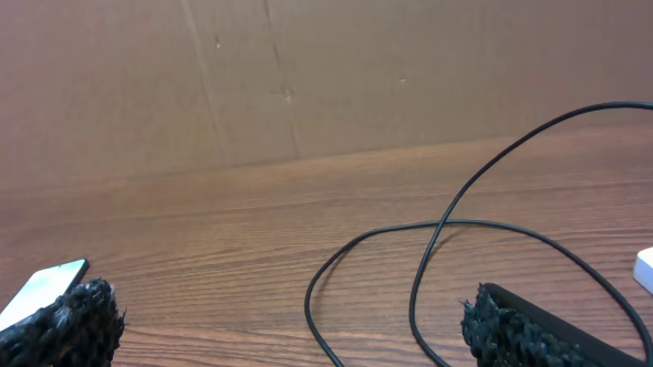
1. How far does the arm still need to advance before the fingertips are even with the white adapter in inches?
6.1 inches.
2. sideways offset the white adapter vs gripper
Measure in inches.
10.7 inches right.
